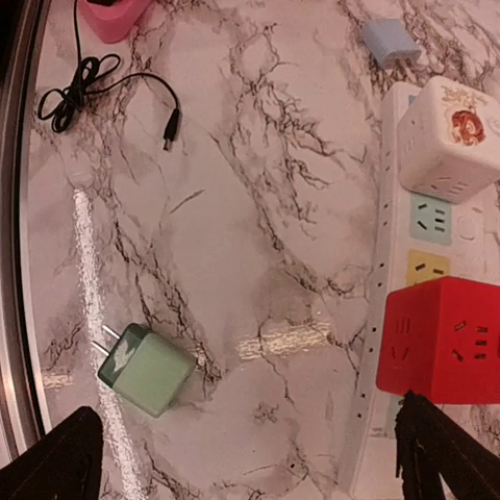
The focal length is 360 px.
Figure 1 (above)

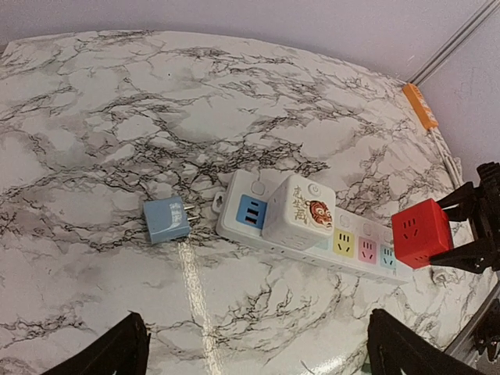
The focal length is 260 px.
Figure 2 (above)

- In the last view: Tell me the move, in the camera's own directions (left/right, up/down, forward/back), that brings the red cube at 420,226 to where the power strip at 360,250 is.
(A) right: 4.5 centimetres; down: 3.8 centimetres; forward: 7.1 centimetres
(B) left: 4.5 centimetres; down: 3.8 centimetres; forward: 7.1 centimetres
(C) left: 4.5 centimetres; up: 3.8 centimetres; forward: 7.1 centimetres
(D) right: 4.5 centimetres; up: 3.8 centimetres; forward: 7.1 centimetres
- (B)
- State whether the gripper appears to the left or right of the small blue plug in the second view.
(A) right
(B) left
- (A)
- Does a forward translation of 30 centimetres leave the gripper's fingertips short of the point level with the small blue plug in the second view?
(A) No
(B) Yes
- (A)
